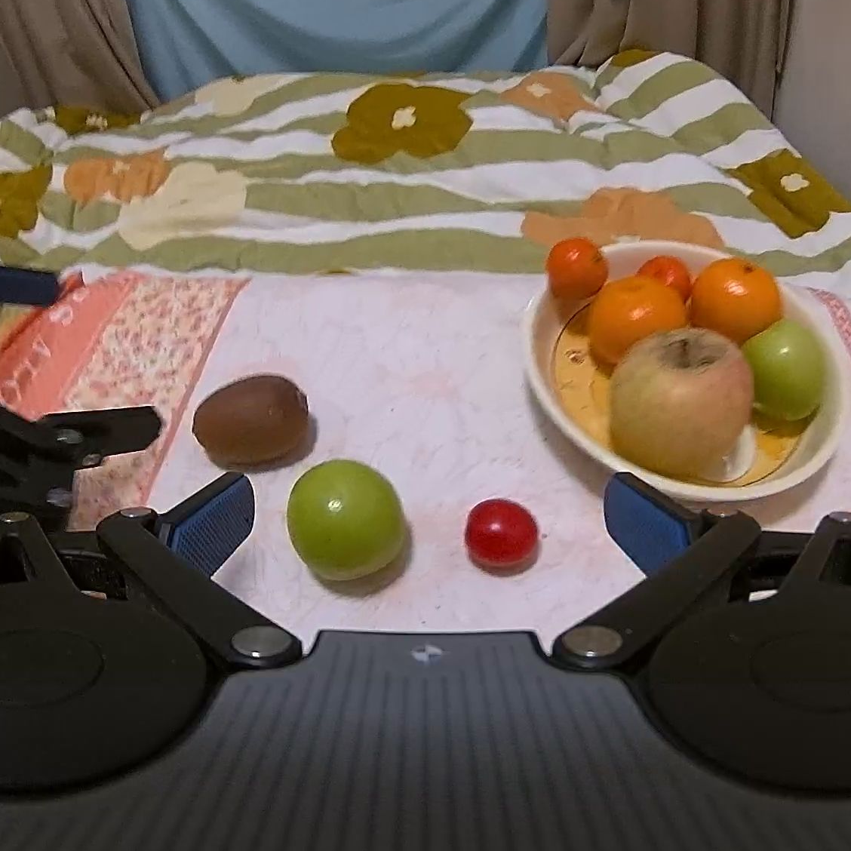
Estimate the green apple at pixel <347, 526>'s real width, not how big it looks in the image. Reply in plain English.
5.0 centimetres
